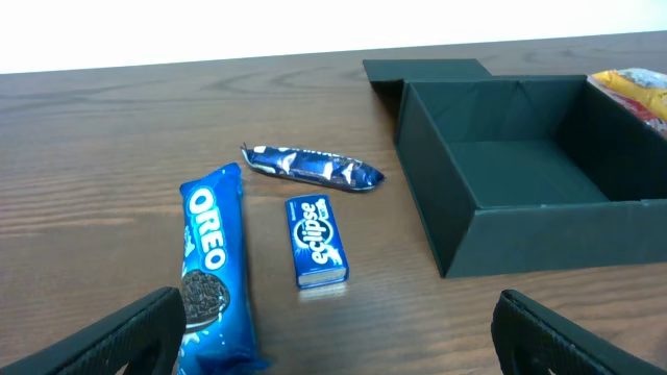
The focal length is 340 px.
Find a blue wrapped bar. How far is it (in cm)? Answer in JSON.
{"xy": [314, 168], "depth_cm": 32.7}
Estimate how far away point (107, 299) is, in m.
0.25
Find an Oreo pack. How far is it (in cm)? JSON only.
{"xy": [214, 265], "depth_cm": 22.3}
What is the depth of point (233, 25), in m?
0.54
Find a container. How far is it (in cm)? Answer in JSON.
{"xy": [521, 177], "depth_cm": 35.5}
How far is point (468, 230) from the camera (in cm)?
22.2
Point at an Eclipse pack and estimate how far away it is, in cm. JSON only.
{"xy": [318, 240], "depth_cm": 26.3}
